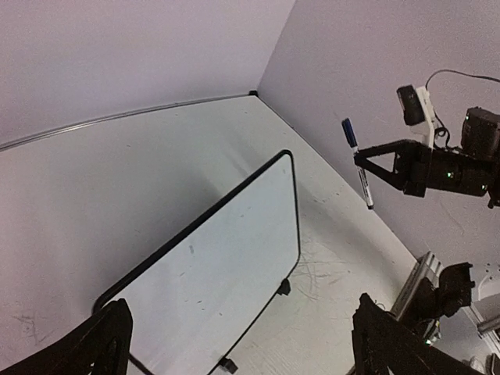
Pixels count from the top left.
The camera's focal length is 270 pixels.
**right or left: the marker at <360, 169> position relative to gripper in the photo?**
Right

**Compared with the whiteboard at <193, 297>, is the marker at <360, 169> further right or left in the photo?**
Right

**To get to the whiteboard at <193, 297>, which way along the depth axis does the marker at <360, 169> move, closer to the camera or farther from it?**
Closer

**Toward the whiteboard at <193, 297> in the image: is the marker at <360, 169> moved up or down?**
Down

